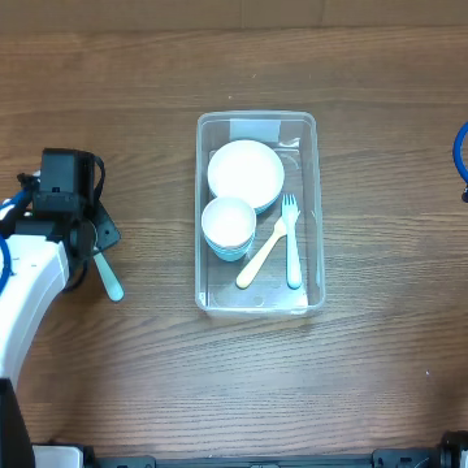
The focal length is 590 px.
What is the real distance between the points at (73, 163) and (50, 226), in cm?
9.7
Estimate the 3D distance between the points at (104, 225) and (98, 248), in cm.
3.2
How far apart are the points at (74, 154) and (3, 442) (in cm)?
33.4
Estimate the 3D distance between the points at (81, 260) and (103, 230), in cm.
4.8
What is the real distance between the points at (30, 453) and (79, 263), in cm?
33.2
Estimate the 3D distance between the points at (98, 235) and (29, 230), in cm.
20.0
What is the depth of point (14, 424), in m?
0.440
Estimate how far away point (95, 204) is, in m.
0.777
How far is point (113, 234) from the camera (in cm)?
78.0
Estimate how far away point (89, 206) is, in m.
0.775
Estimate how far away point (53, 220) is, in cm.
59.3
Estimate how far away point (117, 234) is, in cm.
78.1
